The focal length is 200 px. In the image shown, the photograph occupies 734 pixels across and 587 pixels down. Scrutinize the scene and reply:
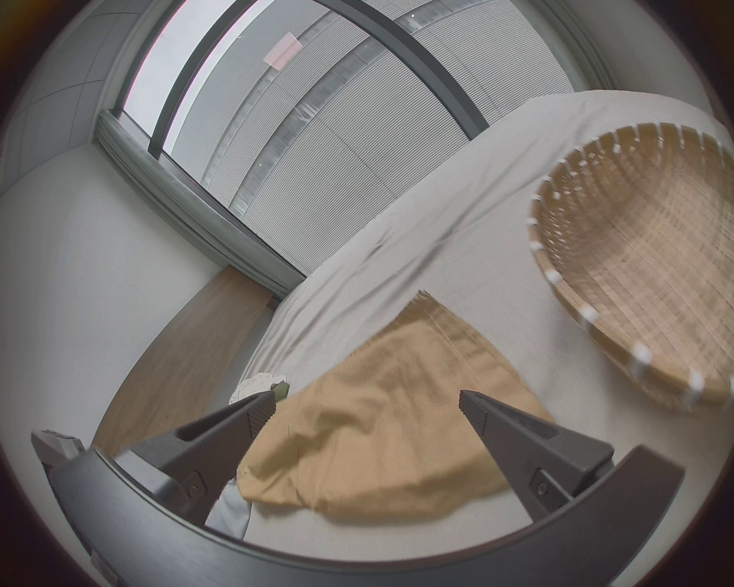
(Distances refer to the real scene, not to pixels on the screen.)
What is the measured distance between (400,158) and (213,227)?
117.2cm

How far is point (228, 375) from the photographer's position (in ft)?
2.851

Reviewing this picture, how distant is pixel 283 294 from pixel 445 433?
136.5 cm

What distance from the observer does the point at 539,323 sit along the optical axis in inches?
5.53

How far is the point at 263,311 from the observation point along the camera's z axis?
1276mm

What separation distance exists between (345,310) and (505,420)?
0.420 m

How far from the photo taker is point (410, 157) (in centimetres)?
89.8

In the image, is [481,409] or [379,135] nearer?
[481,409]

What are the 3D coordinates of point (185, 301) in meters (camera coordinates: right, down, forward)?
(-1.063, 0.043, 0.915)

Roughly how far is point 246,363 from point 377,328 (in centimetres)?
101.8

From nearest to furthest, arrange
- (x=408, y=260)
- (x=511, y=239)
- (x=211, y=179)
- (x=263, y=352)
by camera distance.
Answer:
(x=511, y=239) → (x=408, y=260) → (x=263, y=352) → (x=211, y=179)

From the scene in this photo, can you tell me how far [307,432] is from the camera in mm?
217

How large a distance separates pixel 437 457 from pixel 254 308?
1.322m

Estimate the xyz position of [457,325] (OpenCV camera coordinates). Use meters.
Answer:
(0.101, 0.035, 0.207)

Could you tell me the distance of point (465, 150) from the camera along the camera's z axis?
2.088ft

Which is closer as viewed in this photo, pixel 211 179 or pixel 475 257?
pixel 475 257

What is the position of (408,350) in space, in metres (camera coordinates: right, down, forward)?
(0.048, 0.065, 0.222)

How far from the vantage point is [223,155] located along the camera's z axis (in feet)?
2.978

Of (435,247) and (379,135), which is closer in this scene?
(435,247)

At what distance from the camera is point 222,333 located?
0.939 meters

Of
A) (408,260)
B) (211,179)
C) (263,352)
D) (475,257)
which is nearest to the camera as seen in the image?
(475,257)

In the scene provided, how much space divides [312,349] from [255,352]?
67.9cm

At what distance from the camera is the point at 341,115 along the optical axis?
2.604ft
